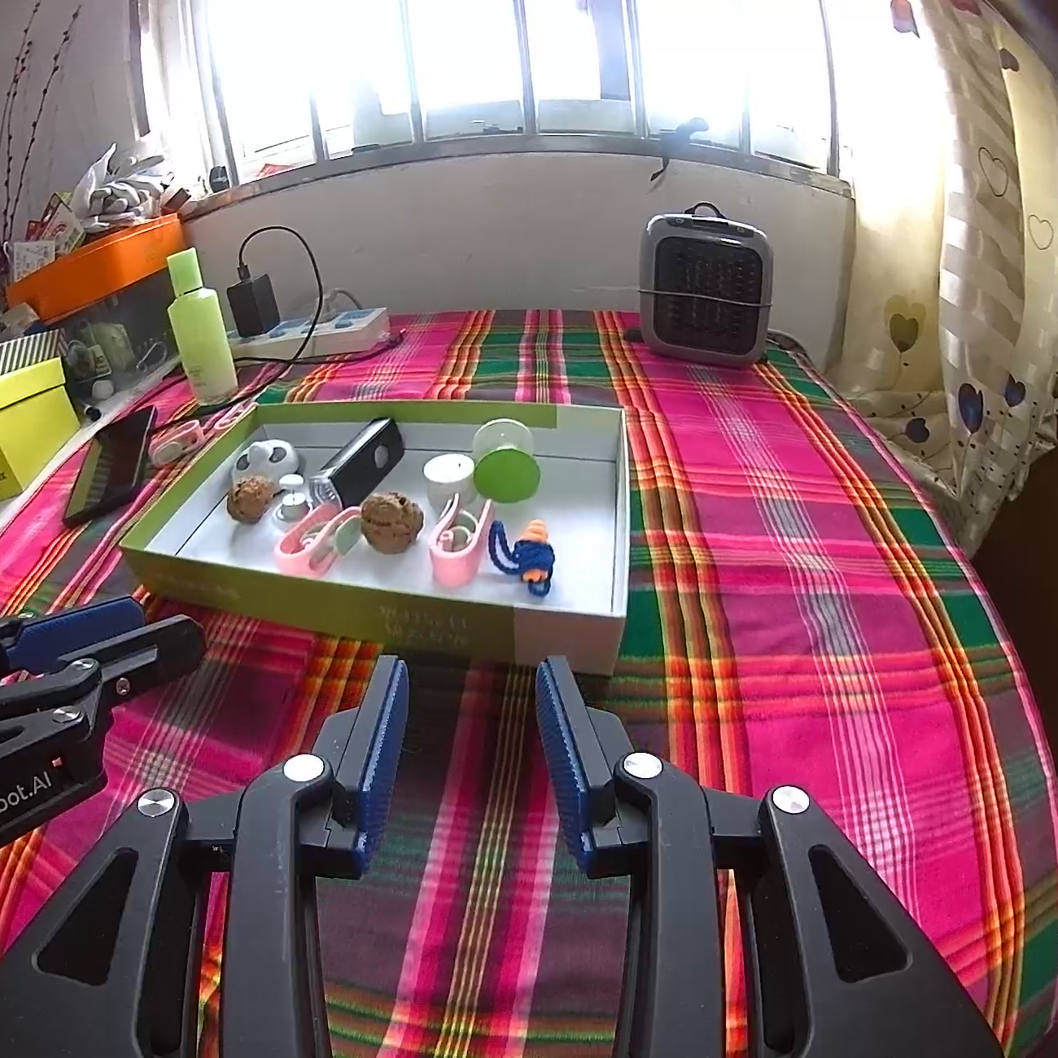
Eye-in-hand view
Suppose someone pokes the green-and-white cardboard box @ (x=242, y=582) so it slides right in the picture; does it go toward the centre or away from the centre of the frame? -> toward the centre
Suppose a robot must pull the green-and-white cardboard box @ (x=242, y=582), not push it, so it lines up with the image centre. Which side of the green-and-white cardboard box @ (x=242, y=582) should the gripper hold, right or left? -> right
